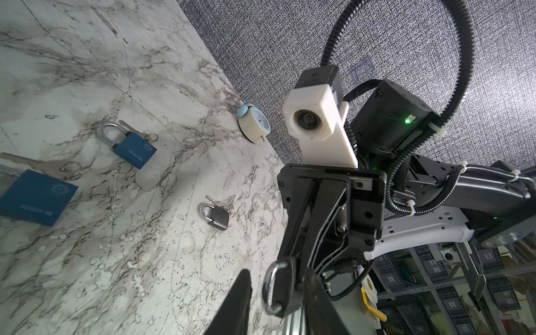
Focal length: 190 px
> Hand placement for shoving the key seen at (66, 170) away from the gripper: left or right side of it, from the camera's view?
(A) left
(B) right
B
> With the least rotation, the arm should get the large blue padlock seen at (134, 149) off the edge of the image. Should the camera yaw right or left?
(A) right
(B) left
A
> Would lifting the key seen at (66, 170) straight up in the picture leave it on the left side of the image?
(A) yes
(B) no
A
> Is the large blue padlock seen at (134, 149) less or more of a hazard to an arm working on the left side of the view than to one on the right?
(A) more
(B) less
A
